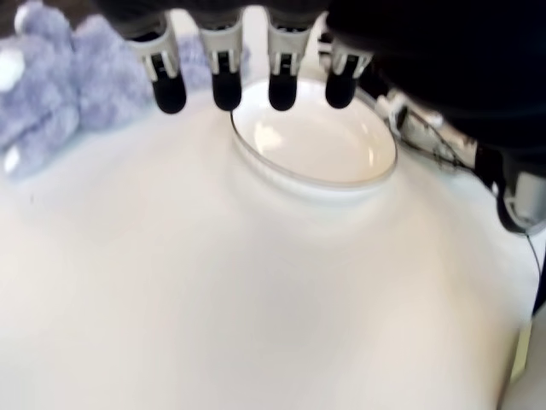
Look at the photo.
[INFO] depth of the spot at (320,106) (cm): 41.5
[INFO] depth of the spot at (358,151) (cm): 38.2
[INFO] depth of the spot at (50,158) (cm): 29.3
